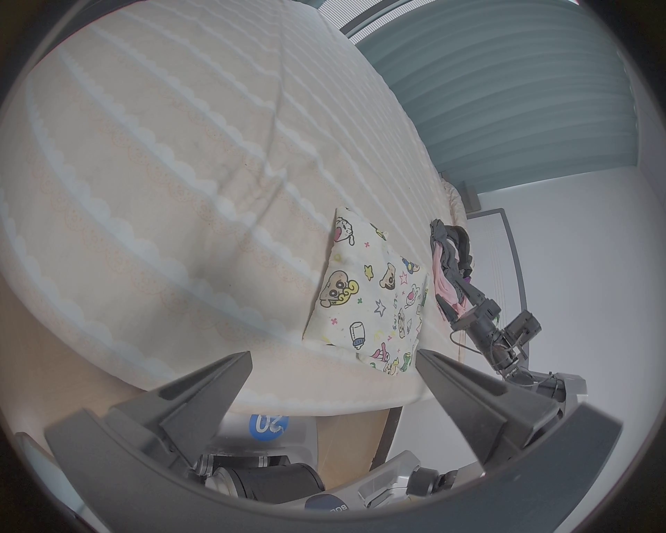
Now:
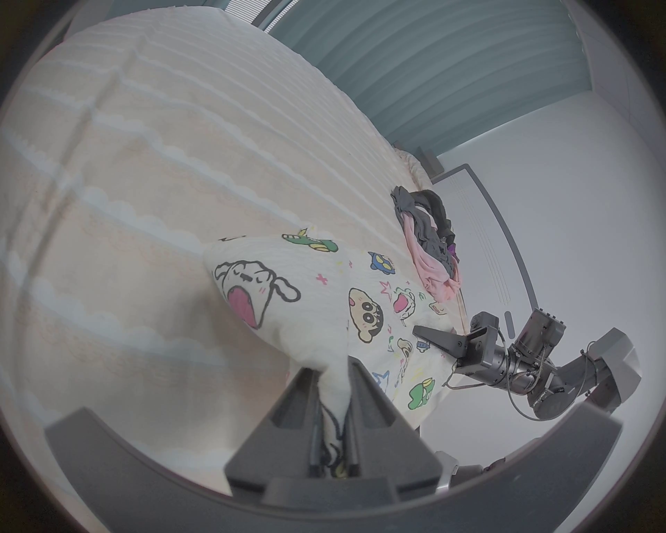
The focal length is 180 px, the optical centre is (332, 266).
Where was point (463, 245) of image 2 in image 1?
[479, 281]
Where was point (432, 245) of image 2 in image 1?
[451, 272]
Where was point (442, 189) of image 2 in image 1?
[474, 227]
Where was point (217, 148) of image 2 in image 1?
[348, 179]
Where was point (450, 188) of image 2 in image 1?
[481, 227]
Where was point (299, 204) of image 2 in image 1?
[380, 225]
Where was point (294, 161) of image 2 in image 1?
[380, 194]
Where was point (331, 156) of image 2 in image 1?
[399, 190]
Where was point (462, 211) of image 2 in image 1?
[487, 251]
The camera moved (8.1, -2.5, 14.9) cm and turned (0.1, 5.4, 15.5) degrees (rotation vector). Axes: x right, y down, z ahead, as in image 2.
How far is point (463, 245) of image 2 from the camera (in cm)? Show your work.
Same point in image 1: (479, 281)
Lens distortion: too large to triangulate
Depth by eye: about 104.3 cm
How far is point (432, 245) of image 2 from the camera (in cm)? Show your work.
Same point in image 1: (451, 272)
Lens distortion: too large to triangulate
Depth by eye: about 52.9 cm
